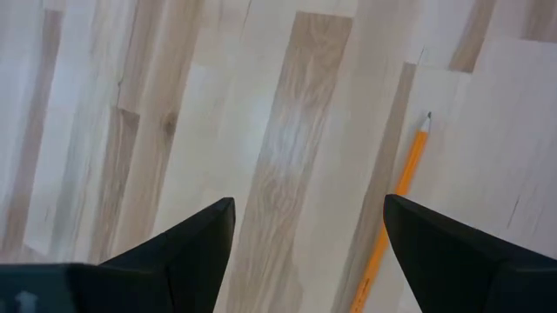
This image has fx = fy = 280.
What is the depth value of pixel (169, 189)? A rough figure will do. 26 centimetres
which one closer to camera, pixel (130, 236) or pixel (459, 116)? pixel (459, 116)
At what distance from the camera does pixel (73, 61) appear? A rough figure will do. 30 centimetres
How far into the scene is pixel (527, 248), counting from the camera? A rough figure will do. 18 centimetres
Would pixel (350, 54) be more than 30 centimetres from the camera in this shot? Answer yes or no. no
